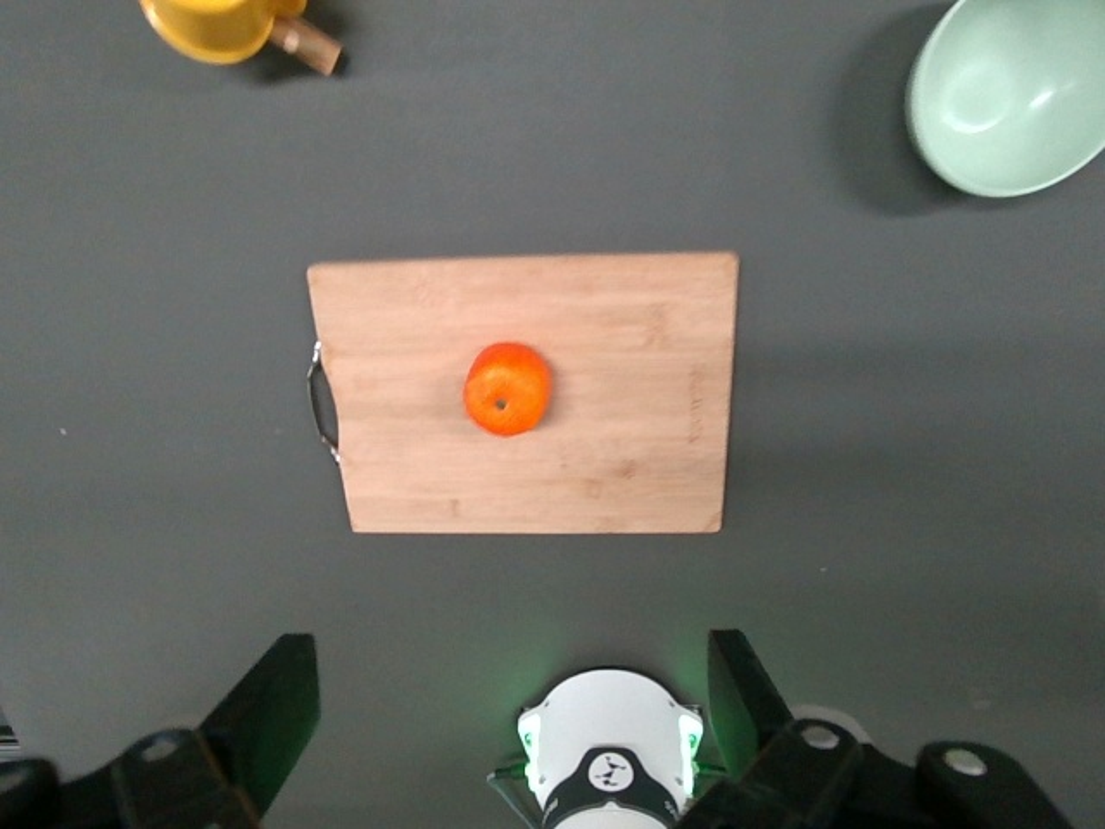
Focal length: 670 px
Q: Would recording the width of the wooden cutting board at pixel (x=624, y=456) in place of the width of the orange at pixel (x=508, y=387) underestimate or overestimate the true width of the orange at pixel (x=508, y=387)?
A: overestimate
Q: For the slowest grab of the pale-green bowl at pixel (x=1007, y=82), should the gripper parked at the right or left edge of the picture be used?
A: left
